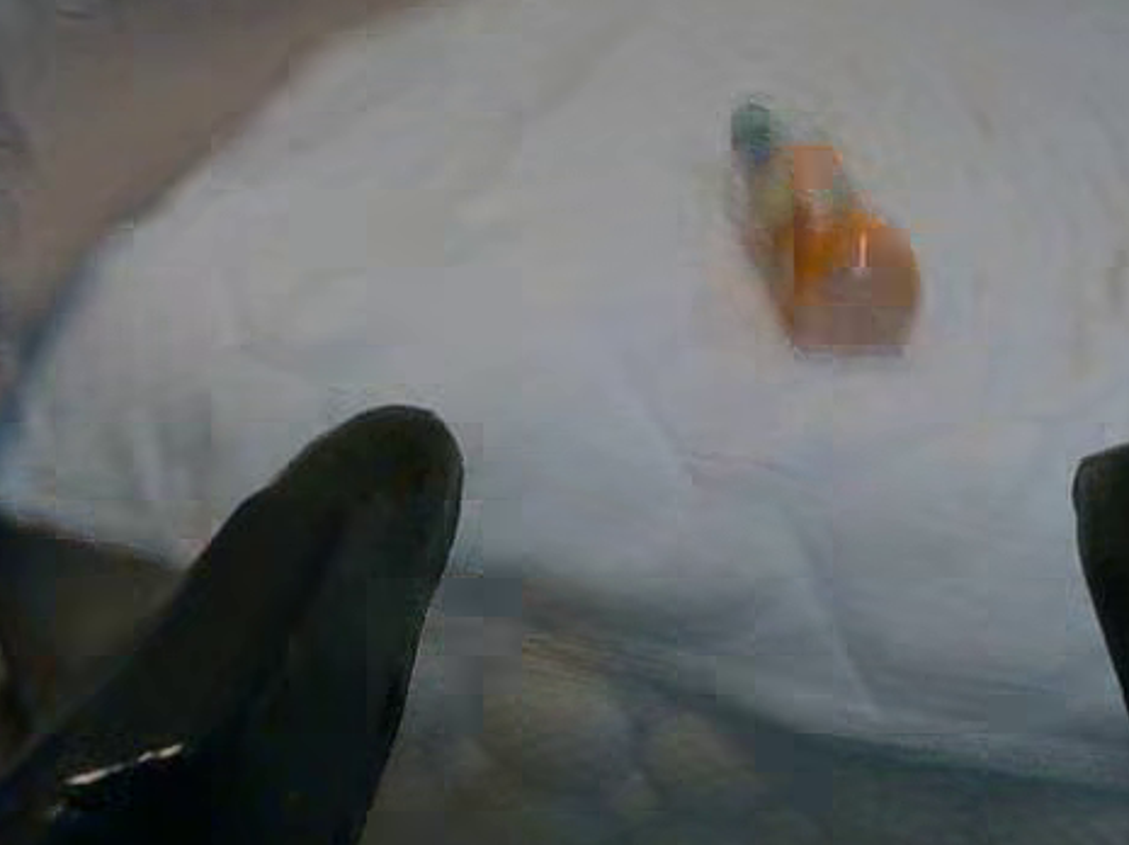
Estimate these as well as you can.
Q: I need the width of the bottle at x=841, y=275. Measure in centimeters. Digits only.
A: 5.9
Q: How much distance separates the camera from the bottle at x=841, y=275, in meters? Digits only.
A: 0.409
